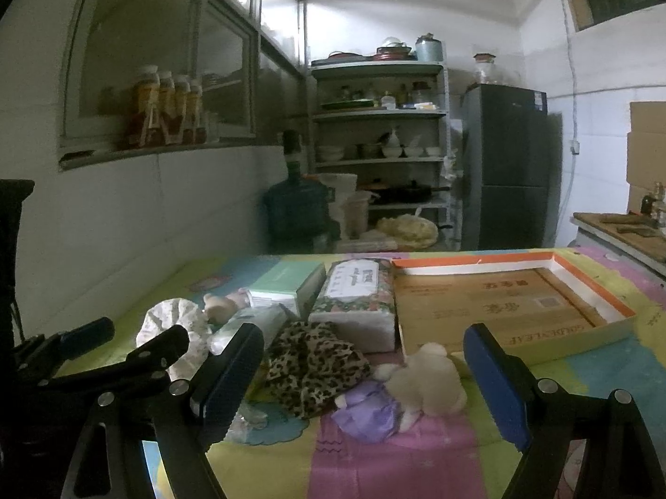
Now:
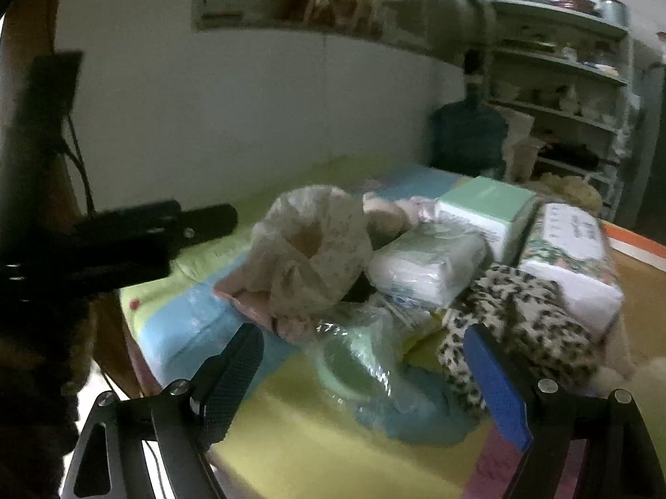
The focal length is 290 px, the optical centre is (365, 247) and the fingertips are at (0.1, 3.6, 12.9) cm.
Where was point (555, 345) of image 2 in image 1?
[330, 360]
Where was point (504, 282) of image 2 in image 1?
[297, 332]
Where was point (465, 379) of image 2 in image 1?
[288, 398]
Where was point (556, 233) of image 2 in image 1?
[335, 288]
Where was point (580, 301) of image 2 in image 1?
[359, 327]
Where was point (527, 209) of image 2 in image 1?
[314, 277]
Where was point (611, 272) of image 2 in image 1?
[379, 301]
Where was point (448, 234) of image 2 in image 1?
[255, 312]
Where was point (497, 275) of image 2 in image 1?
[292, 329]
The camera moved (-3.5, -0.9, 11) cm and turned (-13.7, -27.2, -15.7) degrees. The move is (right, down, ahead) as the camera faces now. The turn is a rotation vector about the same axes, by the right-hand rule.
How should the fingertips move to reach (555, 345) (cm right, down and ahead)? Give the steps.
In image 1: (330, 360)
Lens distortion: too large to triangulate
Depth by eye ~ 11.8 cm
Right of the camera ~ 9.6 cm
Down from the camera ~ 5.0 cm
Offset = (right, down, depth) - fingertips = (9.6, 5.0, 11.8) - (0.1, 3.6, 12.9) = (9.5, 1.4, -1.1) cm
If I closed now, would that point be between the fingertips? no
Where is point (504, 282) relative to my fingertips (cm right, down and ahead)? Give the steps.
In image 1: (297, 332)
Lens distortion: too large to triangulate
Depth by eye ~ 16.4 cm
Right of the camera ~ 8.6 cm
Down from the camera ~ 2.2 cm
Offset = (right, down, depth) - fingertips = (8.6, 2.2, 16.4) - (0.1, 3.6, 12.9) = (8.5, -1.4, 3.5) cm
If I closed now, would that point be between the fingertips? no
